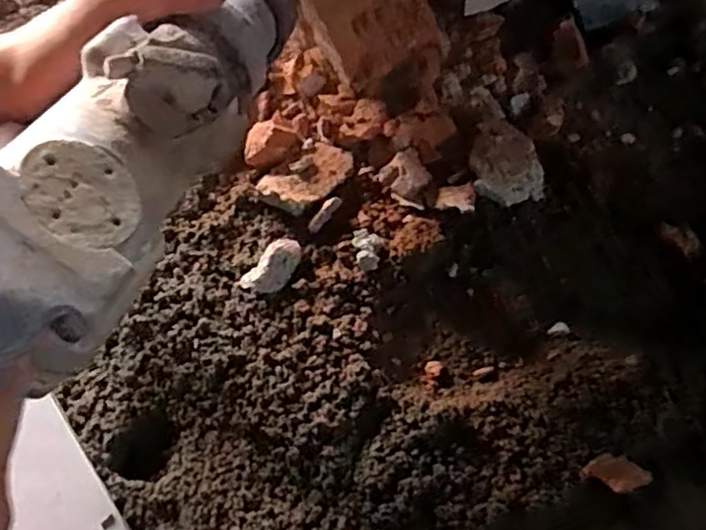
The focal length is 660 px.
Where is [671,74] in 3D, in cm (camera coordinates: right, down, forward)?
(27.1, -16.1, 55.7)

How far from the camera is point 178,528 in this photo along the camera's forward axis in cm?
42.9

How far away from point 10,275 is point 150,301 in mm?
293

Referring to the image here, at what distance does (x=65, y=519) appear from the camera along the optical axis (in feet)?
1.393

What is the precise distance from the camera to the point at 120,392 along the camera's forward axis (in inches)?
18.23

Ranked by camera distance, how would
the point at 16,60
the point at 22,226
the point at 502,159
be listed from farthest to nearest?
the point at 502,159
the point at 16,60
the point at 22,226

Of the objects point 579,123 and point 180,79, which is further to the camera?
point 579,123

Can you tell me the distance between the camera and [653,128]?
1.788 feet

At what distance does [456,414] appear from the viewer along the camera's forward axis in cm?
43.8

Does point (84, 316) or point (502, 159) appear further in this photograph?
point (502, 159)

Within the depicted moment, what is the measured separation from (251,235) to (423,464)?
0.685 feet

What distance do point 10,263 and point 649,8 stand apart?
22.50 inches

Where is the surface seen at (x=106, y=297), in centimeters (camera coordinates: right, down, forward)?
(-8.2, 1.1, 21.8)

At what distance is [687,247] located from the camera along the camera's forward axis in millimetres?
486

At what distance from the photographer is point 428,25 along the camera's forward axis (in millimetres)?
522

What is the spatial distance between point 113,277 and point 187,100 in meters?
0.086

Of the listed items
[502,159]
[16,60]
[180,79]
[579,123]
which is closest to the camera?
[180,79]

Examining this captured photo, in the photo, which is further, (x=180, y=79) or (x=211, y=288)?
(x=211, y=288)

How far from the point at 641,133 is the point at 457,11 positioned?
193mm

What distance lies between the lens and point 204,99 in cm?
27.3

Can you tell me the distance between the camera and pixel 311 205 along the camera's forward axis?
498mm

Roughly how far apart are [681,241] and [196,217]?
14.46 inches

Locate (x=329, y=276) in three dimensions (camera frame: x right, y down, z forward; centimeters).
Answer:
(-1.7, 0.8, 47.9)
